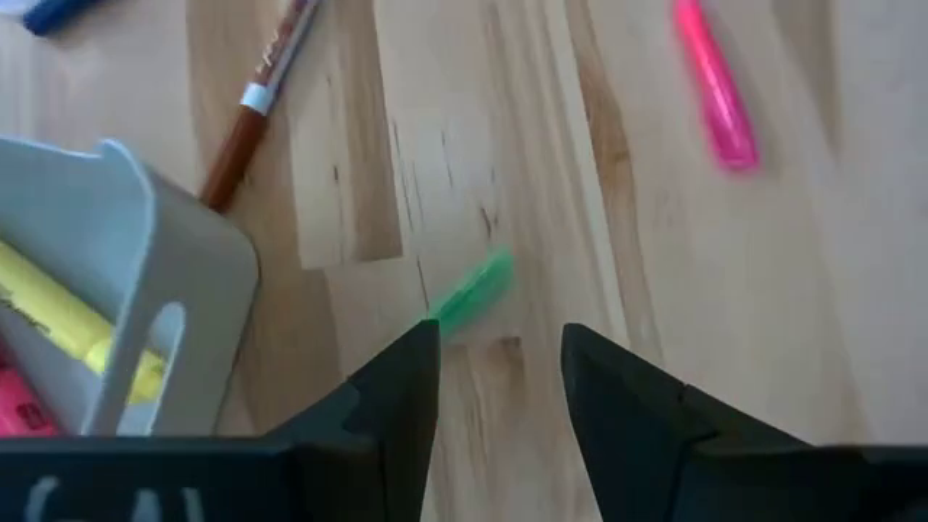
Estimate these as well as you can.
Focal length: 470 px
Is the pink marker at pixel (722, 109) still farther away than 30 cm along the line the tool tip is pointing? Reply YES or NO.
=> NO
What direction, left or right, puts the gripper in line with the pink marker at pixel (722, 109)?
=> Right
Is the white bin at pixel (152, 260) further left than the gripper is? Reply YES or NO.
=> YES
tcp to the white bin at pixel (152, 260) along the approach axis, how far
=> 0.019 m
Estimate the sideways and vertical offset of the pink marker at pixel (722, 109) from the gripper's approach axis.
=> 0.099 m right / 0.050 m up
